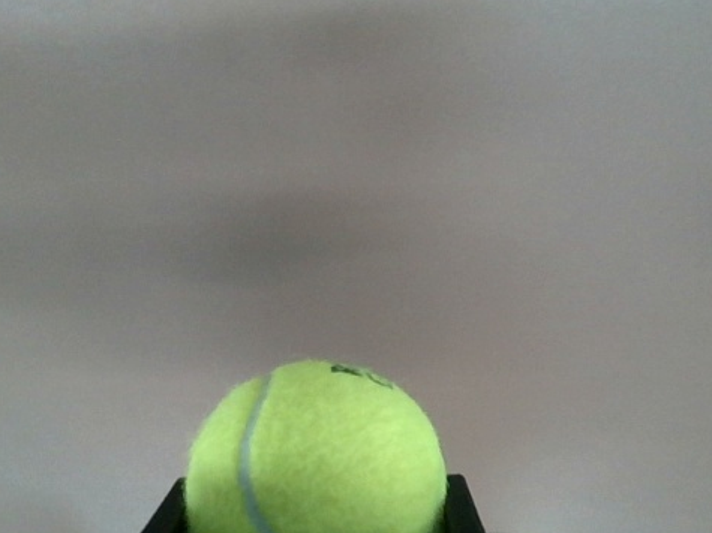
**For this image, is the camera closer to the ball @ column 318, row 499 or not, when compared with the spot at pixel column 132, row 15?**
yep

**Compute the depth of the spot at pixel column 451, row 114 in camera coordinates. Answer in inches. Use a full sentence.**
The distance between the lens and the spot at pixel column 451, row 114 is 14.1 inches.

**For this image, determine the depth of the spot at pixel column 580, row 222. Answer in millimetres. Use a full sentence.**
From the viewpoint of this photo, the spot at pixel column 580, row 222 is 373 millimetres away.

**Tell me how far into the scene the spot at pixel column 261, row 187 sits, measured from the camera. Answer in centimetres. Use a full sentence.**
In camera coordinates, the spot at pixel column 261, row 187 has a depth of 40.1 centimetres.

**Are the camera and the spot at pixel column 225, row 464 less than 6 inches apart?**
yep

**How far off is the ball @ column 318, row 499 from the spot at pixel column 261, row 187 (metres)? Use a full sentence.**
The straight-line distance between the spot at pixel column 261, row 187 and the ball @ column 318, row 499 is 0.310 metres.

